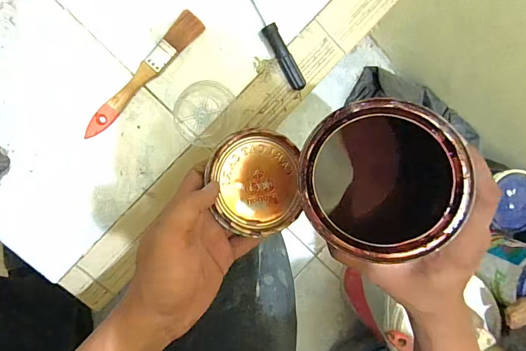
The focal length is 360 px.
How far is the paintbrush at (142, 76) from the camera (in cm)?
39.6
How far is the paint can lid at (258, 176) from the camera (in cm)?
34.6
